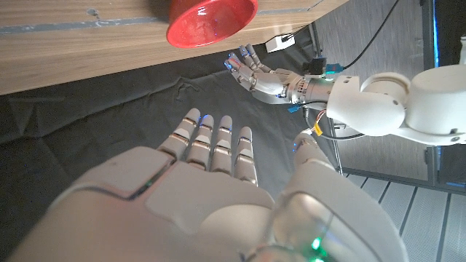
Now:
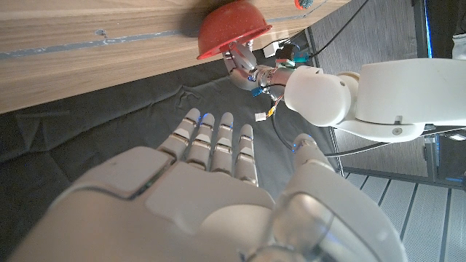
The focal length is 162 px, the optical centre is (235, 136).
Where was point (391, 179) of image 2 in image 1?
[390, 181]
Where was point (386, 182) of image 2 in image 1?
[385, 184]
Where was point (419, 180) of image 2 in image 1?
[419, 183]
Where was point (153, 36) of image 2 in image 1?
[149, 20]
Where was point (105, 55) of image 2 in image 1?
[99, 39]
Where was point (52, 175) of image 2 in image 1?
[45, 162]
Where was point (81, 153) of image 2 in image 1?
[76, 141]
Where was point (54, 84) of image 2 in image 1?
[47, 68]
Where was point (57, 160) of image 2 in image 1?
[51, 147]
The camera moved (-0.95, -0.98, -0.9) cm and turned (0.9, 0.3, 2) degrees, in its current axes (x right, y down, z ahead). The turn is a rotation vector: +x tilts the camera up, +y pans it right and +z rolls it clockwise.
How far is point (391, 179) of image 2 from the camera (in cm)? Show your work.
Same point in image 1: (390, 181)
Lens distortion: small
Corrected for the turn = (390, 181) rotated by (-0.9, -0.3, -2) degrees = (391, 178)
Disparity in y = 178 − 179 = -1 px, too small to triangulate
Depth by eye ≈ 168.1 cm
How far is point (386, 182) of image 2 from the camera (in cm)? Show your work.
Same point in image 1: (385, 184)
Lens distortion: small
Corrected for the turn = (385, 184) rotated by (-0.9, -0.3, -2) degrees = (386, 181)
Disparity in y = 181 − 182 = -1 px, too small to triangulate
Depth by eye ≈ 166.9 cm
